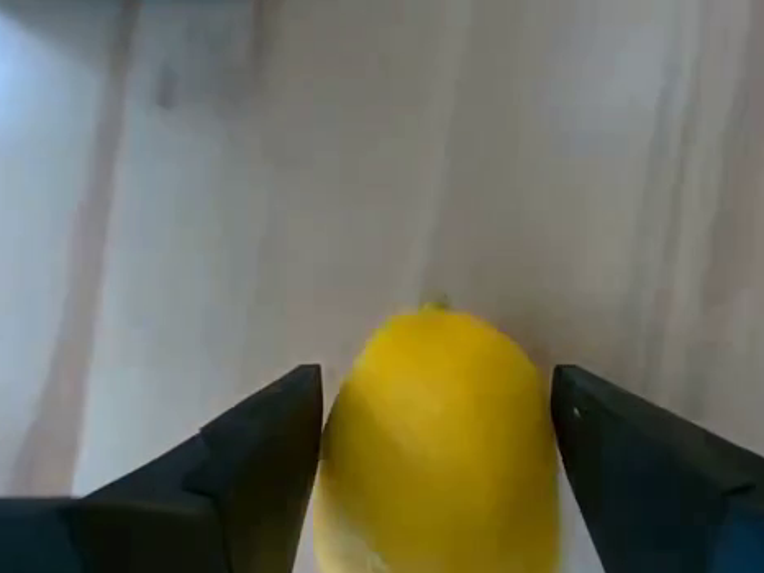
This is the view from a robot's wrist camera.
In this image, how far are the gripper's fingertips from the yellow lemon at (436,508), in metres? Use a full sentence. The Euclidean distance from the gripper fingertips to the yellow lemon at (436,508) is 0.024 m.
